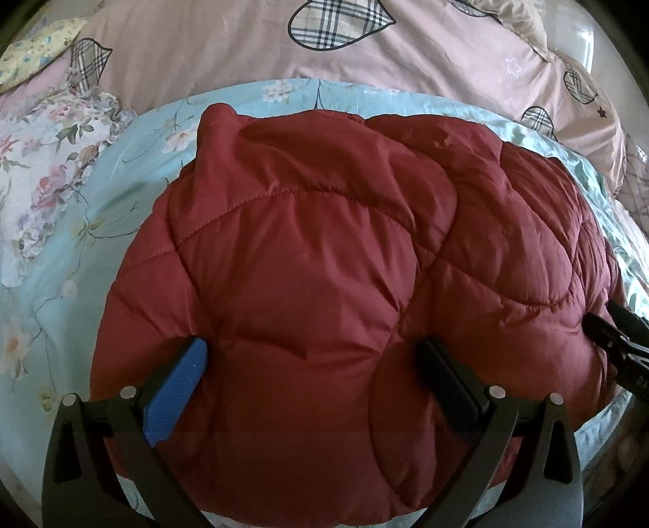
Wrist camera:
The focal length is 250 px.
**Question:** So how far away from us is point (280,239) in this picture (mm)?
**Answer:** It's roughly 107mm from the lens.

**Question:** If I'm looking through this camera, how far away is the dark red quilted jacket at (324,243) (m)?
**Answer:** Looks like 0.105m.

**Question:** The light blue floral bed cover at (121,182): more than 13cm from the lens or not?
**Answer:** yes

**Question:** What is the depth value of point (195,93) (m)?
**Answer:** Its depth is about 0.371m.

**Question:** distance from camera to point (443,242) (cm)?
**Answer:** Its depth is about 11.0cm.

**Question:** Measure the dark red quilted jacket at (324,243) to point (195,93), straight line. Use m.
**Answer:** I get 0.489m.

